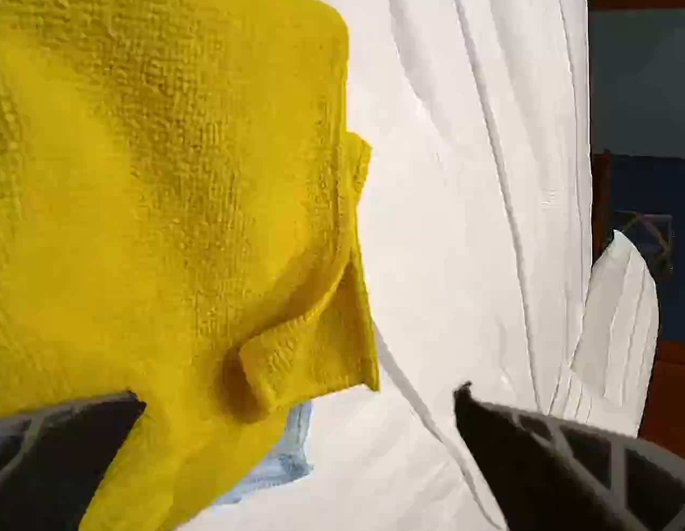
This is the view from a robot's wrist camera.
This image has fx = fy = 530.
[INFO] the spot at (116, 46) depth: 10 centimeters
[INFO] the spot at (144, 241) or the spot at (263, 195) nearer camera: the spot at (144, 241)
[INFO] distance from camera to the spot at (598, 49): 215 centimeters
